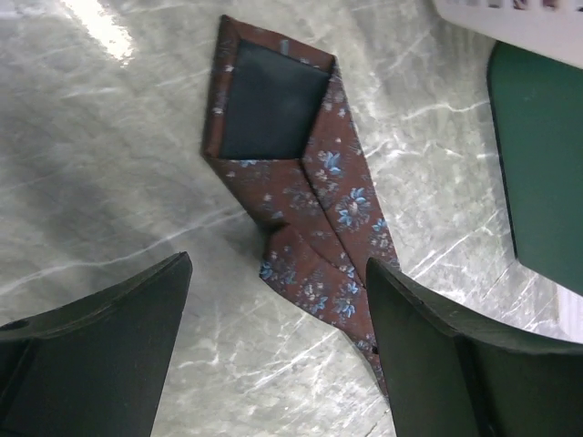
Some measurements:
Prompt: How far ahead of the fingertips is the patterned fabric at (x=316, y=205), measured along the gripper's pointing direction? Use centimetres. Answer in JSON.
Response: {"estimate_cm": 5.5}

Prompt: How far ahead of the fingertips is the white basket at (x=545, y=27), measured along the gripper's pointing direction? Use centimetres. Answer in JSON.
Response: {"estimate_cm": 7.4}

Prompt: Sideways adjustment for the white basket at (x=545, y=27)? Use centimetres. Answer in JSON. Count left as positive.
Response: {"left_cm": -11.0}

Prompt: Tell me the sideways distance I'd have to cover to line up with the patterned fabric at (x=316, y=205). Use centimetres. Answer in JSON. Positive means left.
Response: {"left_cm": -2.0}

